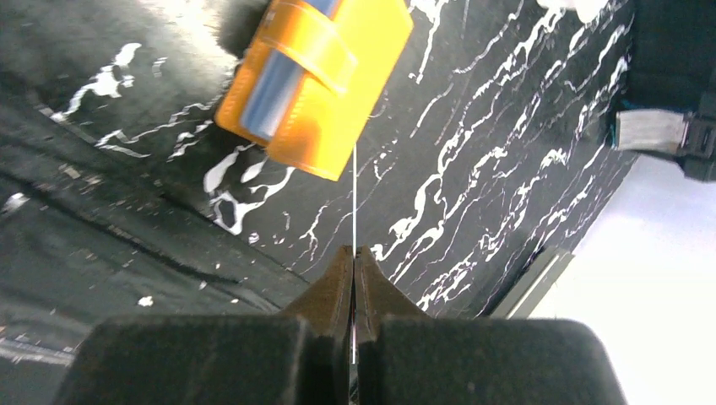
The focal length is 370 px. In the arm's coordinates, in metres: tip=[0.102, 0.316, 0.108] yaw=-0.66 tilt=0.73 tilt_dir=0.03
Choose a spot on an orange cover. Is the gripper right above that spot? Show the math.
Orange cover: pixel (346, 48)
Going straight down, the gripper lands at: (266, 185)
Error right in the picture ≈ 0.028 m
Error up in the picture ≈ 0.075 m
Picture right, in the arm's axes = (cos(yaw), sin(yaw)) = (cos(-0.66), sin(-0.66)) = (0.790, -0.613)
Picture up, in the arm's axes = (-sin(yaw), cos(yaw)) = (0.613, 0.790)
Move = error right · picture right + error up · picture up = 0.028 · (0.790, -0.613) + 0.075 · (0.613, 0.790) = (0.068, 0.042) m
Target = tip + move = (0.102, 0.316) + (0.068, 0.042) = (0.170, 0.358) m
Length of the move = √(0.068² + 0.042²) = 0.080 m
Lined up (within 0.02 m)? 0.080 ≥ 0.02, so no
